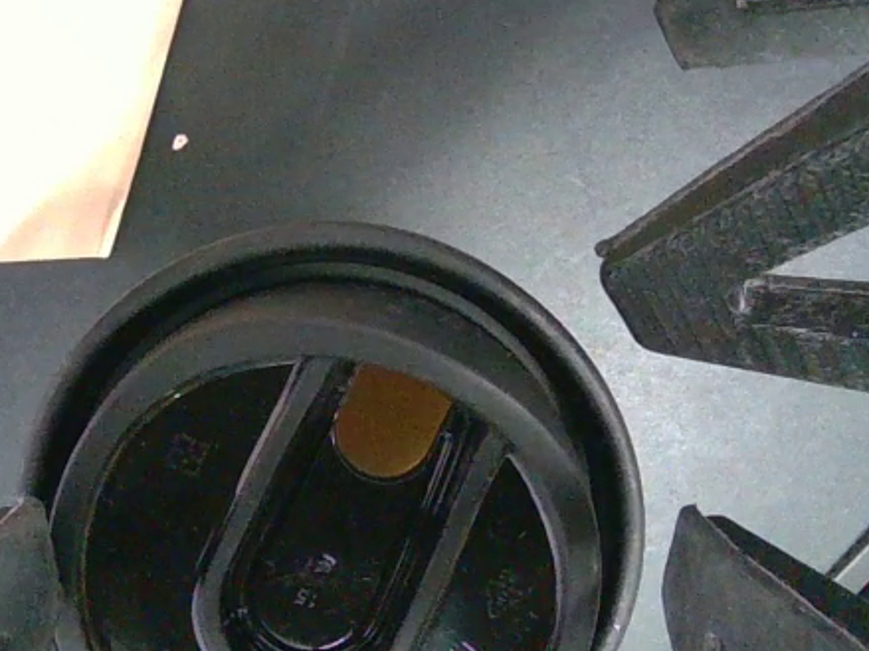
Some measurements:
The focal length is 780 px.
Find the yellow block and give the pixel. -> No yellow block in this image.
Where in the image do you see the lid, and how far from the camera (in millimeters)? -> column 327, row 537, 102 millimetres
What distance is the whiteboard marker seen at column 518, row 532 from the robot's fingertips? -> No whiteboard marker visible.
